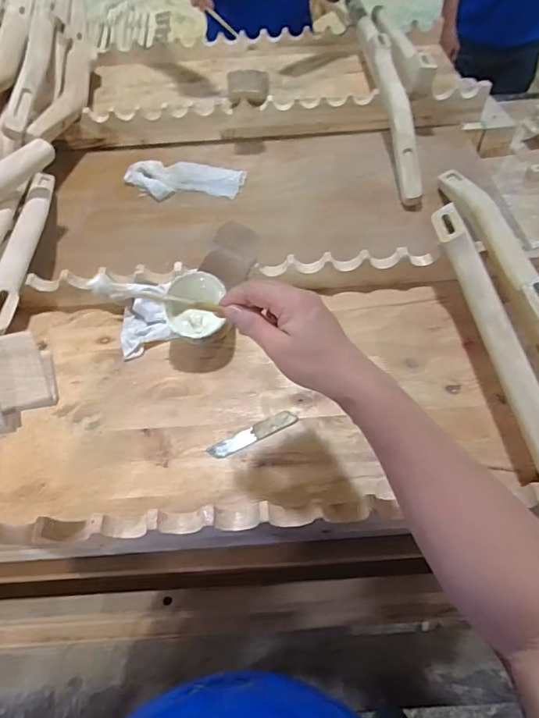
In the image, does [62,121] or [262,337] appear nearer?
[262,337]

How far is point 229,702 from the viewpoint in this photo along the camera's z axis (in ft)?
1.109

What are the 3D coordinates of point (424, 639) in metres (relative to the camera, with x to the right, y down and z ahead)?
(0.183, 0.331, 0.551)

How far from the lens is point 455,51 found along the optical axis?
1406 mm

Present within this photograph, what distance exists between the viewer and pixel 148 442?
0.518 meters

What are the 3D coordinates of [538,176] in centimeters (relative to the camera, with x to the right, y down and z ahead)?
(57.8, -39.2, 100.6)

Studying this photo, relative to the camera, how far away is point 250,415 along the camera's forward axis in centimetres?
53.1

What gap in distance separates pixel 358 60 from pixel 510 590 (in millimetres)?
1087

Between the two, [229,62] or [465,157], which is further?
[229,62]

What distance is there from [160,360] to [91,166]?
53.0cm

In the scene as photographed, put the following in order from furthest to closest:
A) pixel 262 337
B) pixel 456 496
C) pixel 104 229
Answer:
pixel 104 229, pixel 262 337, pixel 456 496

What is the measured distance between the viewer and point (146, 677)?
0.553 m

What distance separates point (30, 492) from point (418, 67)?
0.896 m

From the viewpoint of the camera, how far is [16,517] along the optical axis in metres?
0.470

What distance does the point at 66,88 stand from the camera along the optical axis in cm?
88.1

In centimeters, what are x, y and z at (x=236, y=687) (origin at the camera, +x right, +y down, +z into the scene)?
(-2.7, 26.4, 37.6)

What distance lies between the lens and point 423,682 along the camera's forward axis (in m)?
0.532

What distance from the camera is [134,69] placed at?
41.88 inches

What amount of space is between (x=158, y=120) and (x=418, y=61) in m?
0.482

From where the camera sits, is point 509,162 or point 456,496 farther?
point 509,162

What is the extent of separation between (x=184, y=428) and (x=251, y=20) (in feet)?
3.286

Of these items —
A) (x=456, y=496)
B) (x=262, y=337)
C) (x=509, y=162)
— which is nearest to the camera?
(x=456, y=496)

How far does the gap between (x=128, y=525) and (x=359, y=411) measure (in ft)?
0.798
